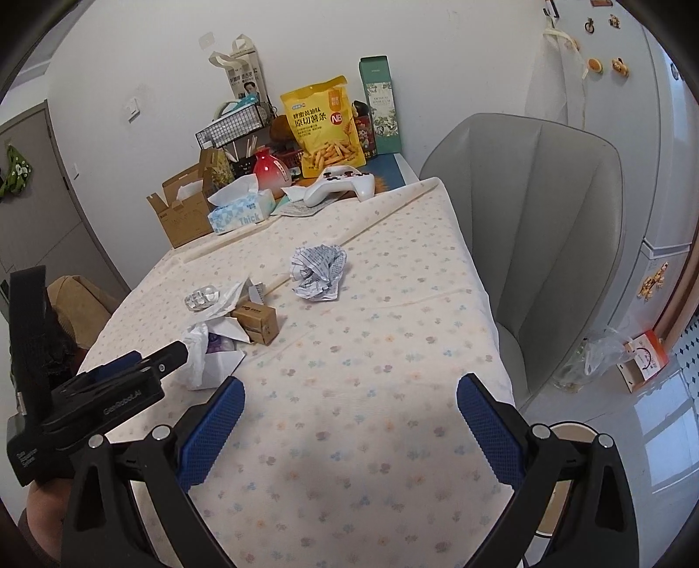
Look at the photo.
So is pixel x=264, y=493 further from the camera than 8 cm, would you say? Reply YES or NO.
YES
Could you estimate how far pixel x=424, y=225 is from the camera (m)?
~0.389 m
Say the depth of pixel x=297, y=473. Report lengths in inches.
~6.6 in
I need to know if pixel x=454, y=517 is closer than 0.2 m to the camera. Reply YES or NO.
YES
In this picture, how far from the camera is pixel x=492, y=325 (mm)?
~241 mm
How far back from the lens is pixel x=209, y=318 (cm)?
~26.8 cm
